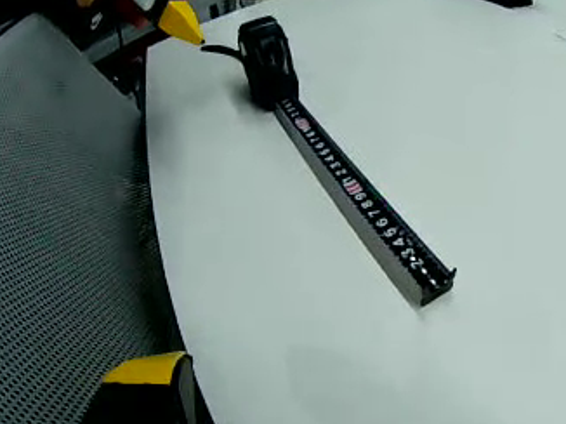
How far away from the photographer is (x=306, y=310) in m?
0.228

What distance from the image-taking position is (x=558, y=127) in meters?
0.271

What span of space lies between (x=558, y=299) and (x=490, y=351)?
0.194ft

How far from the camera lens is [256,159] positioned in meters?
0.335

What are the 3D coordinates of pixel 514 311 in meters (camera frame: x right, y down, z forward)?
(0.135, 0.064, 0.184)

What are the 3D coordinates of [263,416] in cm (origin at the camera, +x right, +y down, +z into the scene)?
(-2.0, 11.6, 19.1)

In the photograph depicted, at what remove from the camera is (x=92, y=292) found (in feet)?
0.786

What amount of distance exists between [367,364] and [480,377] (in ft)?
0.212

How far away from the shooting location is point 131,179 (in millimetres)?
373

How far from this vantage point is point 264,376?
8.14 inches

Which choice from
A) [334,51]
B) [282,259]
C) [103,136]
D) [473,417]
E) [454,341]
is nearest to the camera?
[473,417]

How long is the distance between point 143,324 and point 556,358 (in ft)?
0.916

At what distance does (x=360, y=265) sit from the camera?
23.8 centimetres

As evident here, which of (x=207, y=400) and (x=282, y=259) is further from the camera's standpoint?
(x=282, y=259)

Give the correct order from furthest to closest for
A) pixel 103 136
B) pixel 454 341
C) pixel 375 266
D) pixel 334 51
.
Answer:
pixel 334 51 → pixel 103 136 → pixel 375 266 → pixel 454 341

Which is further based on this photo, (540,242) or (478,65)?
(478,65)

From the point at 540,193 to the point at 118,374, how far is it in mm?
289

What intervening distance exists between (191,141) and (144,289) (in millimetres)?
163

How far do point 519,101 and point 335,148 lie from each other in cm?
20.3

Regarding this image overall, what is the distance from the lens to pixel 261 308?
236 millimetres

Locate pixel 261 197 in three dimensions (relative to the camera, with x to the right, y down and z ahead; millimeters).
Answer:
(-18, -12, 301)

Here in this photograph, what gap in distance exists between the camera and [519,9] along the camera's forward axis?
0.468m

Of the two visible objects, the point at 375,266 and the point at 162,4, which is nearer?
the point at 375,266
